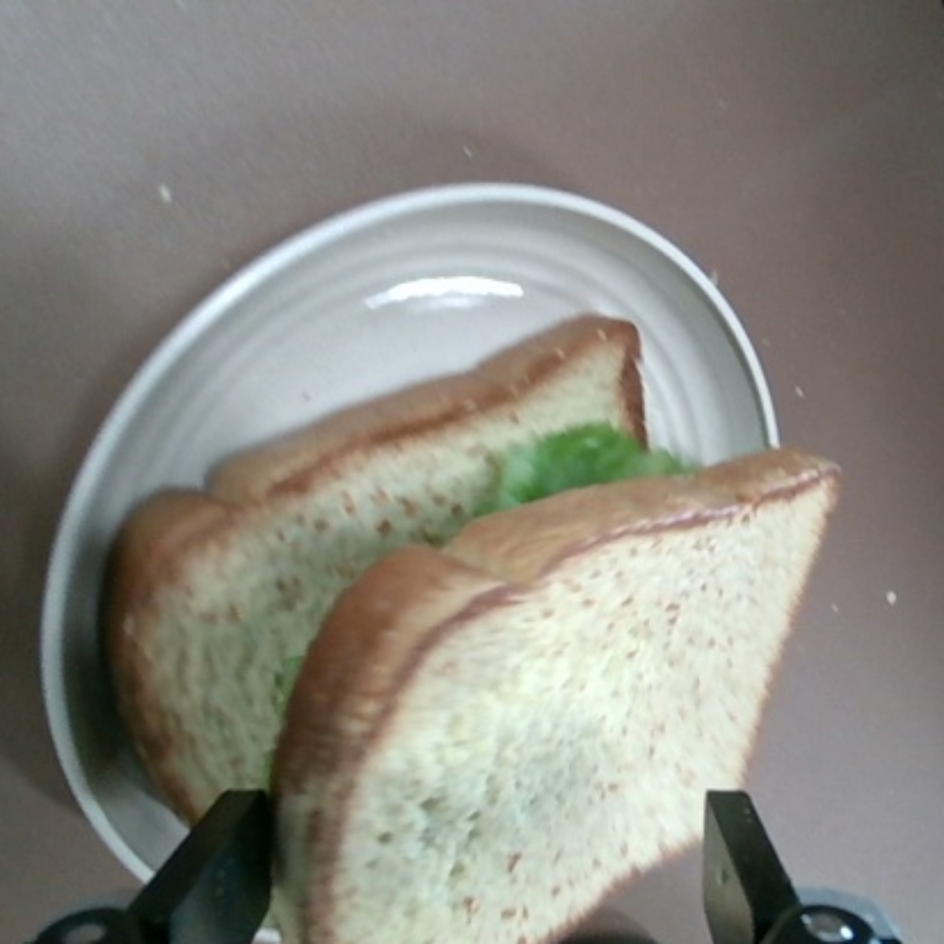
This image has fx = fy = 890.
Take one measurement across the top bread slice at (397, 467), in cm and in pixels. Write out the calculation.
True span ≈ 13.0 cm
Edge pixels: (123, 718), (546, 331)
Apparent span = √((546 − 123)² + (718 − 331)²) = 573 px
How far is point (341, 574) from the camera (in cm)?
19.6
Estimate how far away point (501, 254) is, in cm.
21.0
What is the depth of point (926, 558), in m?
0.372
